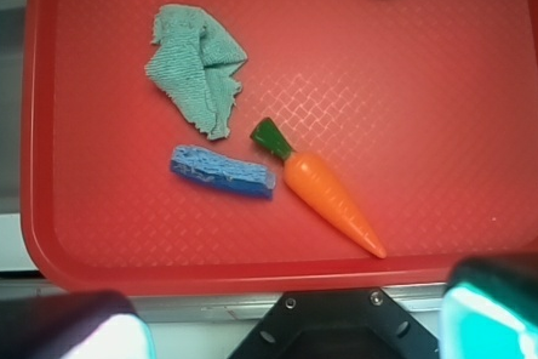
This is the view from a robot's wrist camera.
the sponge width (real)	2.3cm.
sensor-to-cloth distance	27.8cm.
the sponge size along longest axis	7.3cm.
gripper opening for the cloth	6.2cm.
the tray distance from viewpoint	29.2cm.
